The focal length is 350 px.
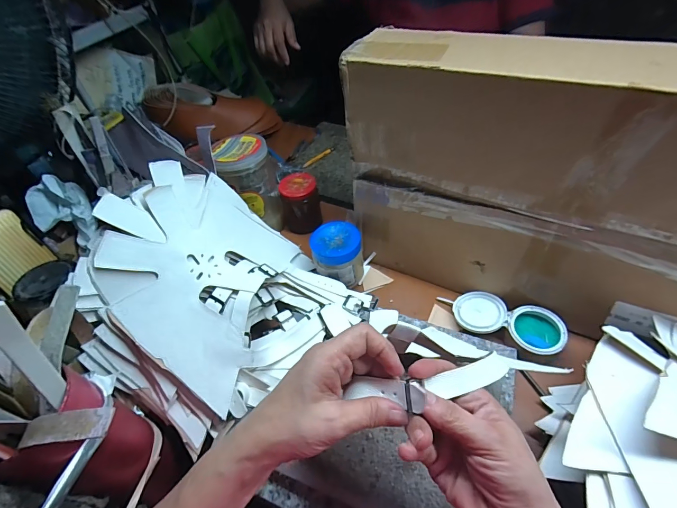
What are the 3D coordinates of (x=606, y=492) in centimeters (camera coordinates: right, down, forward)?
(21.5, 19.1, 27.9)

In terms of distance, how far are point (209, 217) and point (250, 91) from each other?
42.53 inches

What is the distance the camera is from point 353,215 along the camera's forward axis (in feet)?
1.766

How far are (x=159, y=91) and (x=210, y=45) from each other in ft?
1.531

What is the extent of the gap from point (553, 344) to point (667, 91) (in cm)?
30.3

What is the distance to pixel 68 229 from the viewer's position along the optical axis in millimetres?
566

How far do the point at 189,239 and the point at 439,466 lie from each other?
0.359 meters

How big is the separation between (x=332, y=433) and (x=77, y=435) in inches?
6.29

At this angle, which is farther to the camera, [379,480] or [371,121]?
[371,121]

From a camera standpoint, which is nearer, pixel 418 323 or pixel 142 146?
pixel 418 323

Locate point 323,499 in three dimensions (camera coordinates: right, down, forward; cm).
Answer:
(-1.5, 24.8, 35.1)

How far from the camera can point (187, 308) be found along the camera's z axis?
0.411 metres

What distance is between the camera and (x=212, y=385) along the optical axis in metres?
0.393

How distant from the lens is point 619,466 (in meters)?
0.286

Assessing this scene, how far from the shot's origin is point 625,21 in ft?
5.069

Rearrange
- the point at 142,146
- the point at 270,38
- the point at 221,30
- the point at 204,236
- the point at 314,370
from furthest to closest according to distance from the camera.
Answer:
the point at 221,30 > the point at 270,38 > the point at 142,146 > the point at 204,236 > the point at 314,370

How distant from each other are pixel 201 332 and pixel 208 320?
0.016 m

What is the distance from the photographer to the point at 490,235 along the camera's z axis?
448mm

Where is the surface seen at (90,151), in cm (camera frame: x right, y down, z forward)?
(-34.6, -14.3, 48.6)

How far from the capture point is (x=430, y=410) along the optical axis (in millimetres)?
239

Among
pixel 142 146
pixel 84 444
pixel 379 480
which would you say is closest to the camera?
pixel 84 444

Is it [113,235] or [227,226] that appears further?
[227,226]

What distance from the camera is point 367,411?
240mm
